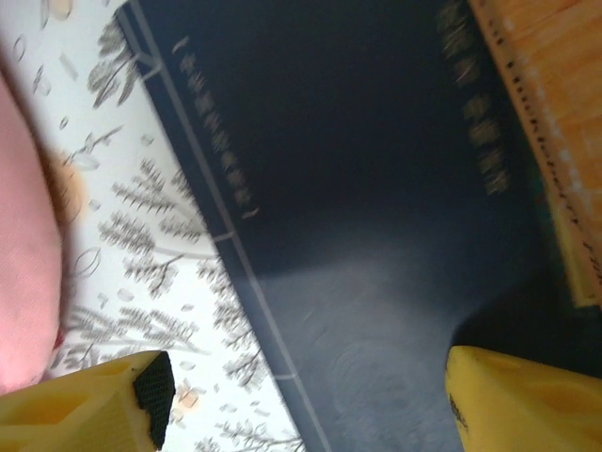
What depth would a depth sensor at the camera report for the book near 376,188?
a) 9 centimetres
b) 18 centimetres
=> a
Compute the depth of pixel 288,304 in camera coordinates.
a) 11 centimetres
b) 3 centimetres
c) 6 centimetres
d) 20 centimetres
=> a
From the camera, how far is pixel 479,209?
a) 17 centimetres
b) 38 centimetres
c) 8 centimetres
=> c
